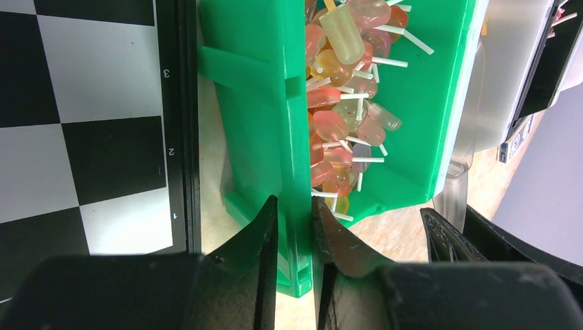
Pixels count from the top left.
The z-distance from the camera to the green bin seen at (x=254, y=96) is 120 millimetres.
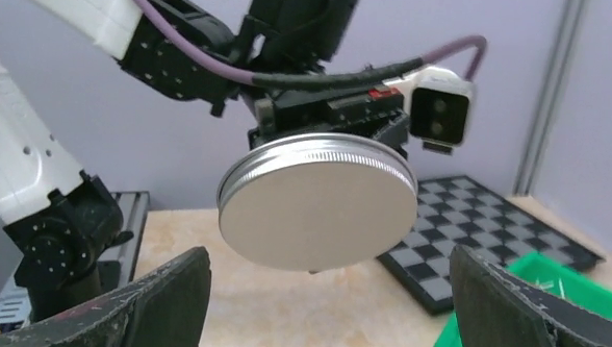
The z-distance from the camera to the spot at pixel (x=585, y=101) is 754 millimetres.
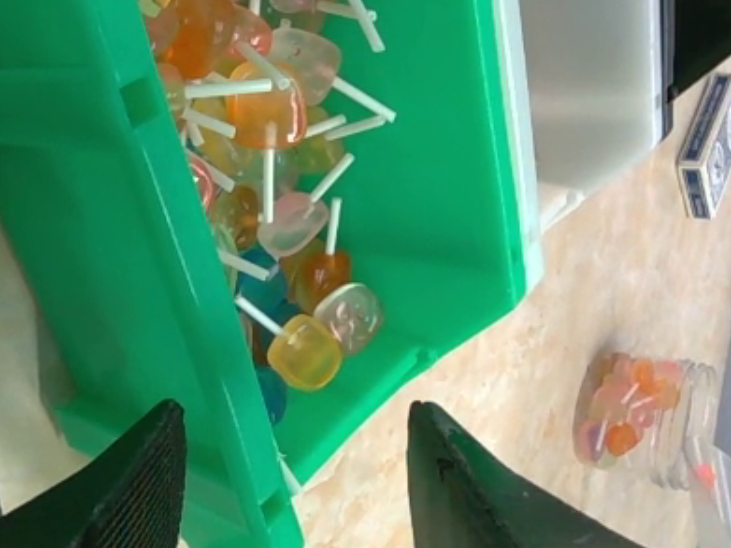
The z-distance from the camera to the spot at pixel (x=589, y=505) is 575 millimetres.
